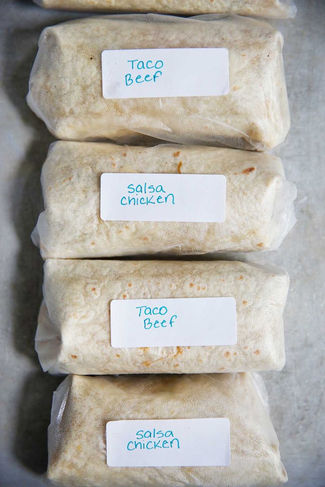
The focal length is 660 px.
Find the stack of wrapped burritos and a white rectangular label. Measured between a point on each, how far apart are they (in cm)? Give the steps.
Stack of wrapped burritos: at (143, 238), depth ≈ 35.7 cm
White rectangular label: at (164, 73), depth ≈ 35.3 cm
Difference across the image ≈ 8.9 cm
Depth difference = 35.7 - 35.3 = 0.4 cm
Total distance = √(difference across the image² + depth difference²) = √(8.9² + 0.4²) = 8.9 cm
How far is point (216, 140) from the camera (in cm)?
37.1
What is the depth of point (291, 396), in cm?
38.9
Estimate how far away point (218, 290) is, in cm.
35.2
